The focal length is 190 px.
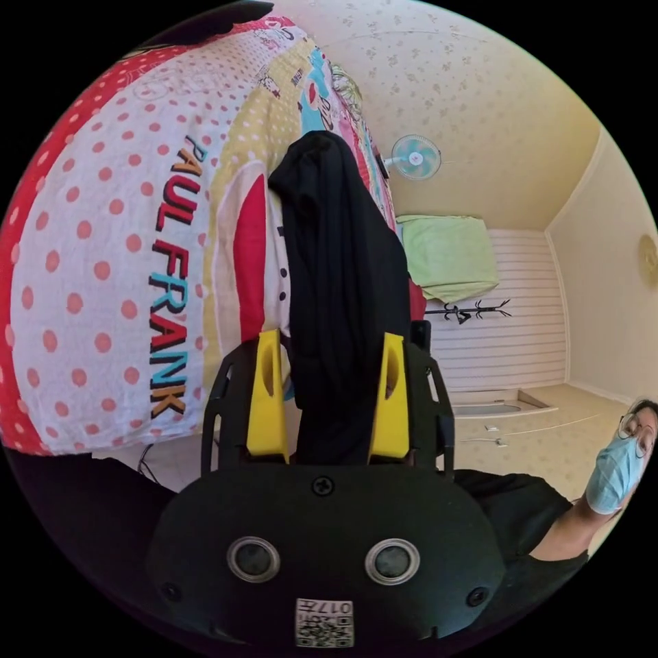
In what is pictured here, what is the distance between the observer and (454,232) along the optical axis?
1611 mm

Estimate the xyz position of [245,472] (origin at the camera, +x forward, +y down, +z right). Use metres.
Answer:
(0.047, 0.042, -0.027)

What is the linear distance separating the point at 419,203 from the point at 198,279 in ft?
7.05

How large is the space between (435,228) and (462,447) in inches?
77.57

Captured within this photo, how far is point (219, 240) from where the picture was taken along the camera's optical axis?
0.10m

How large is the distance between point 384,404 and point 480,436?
4.647ft

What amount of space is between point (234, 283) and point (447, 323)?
225.9 centimetres

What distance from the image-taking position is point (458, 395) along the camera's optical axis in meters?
1.90

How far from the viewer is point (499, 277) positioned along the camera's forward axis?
164.8cm

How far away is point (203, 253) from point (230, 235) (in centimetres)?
2.6

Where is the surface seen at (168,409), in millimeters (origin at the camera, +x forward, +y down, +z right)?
(87, 46, -102)

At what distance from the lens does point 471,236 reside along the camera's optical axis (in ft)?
5.09

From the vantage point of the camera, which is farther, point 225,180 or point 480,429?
point 480,429

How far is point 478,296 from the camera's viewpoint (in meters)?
1.72

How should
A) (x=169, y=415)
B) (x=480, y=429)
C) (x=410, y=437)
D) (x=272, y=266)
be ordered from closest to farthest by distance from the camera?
(x=410, y=437)
(x=169, y=415)
(x=272, y=266)
(x=480, y=429)

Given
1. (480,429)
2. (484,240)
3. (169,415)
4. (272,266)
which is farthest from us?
(484,240)

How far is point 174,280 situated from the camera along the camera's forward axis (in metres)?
0.08

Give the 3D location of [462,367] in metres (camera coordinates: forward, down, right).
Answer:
(1.895, 0.374, 1.476)

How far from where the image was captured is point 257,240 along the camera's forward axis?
0.414 ft

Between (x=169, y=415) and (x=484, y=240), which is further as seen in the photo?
(x=484, y=240)

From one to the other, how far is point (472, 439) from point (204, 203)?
1479 millimetres

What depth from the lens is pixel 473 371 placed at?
6.049 feet

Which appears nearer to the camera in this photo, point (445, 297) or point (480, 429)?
point (480, 429)
